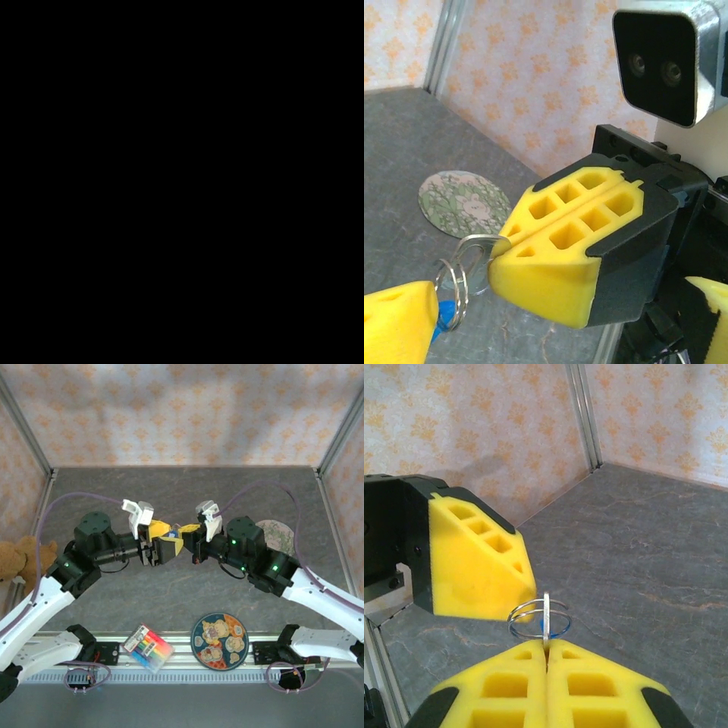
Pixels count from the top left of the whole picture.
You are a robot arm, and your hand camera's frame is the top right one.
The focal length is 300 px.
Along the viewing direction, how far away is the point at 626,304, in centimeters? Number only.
11.7
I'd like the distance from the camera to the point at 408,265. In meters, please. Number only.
0.440
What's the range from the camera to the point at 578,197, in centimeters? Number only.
11.9
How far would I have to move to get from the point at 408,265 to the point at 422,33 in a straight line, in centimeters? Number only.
59.9
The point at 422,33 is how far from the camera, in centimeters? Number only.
75.5
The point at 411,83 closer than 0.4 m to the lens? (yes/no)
No
